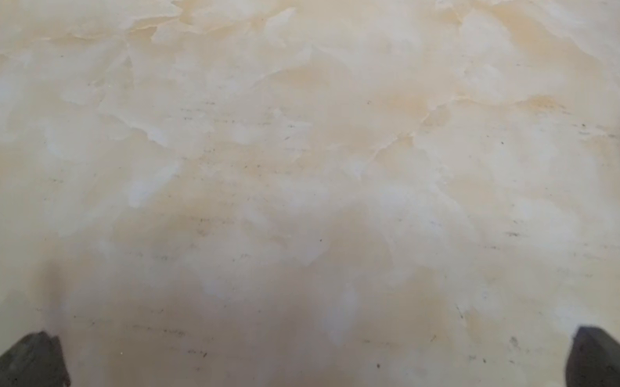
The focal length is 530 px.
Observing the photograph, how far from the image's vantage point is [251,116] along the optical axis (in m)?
0.216

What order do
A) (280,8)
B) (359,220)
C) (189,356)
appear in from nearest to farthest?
1. (189,356)
2. (359,220)
3. (280,8)

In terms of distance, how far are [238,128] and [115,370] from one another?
0.088 metres

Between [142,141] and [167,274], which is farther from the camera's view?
[142,141]

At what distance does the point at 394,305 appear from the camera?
18.2 centimetres

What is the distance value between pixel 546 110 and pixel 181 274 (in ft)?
0.517

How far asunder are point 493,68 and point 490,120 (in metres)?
0.028

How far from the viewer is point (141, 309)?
0.179m

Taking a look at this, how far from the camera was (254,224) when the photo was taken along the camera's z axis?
194mm

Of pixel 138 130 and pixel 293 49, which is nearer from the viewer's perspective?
pixel 138 130

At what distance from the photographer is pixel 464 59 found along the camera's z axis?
232mm

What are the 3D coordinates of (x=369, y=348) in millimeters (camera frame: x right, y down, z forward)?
(18, 42, 176)

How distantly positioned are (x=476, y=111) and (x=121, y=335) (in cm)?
15.4

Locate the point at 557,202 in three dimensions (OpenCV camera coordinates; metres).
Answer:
(0.091, 0.002, 0.201)

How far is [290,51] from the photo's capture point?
0.233 m

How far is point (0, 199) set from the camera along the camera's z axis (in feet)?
0.640

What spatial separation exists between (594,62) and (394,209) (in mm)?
121

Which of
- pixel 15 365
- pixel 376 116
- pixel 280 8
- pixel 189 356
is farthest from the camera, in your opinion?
pixel 280 8

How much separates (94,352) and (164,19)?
0.454ft

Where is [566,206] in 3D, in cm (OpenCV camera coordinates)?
(9.4, 0.3, 20.0)

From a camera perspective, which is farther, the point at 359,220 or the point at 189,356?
the point at 359,220

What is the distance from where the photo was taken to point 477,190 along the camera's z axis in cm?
20.2

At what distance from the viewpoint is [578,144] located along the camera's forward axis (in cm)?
21.3
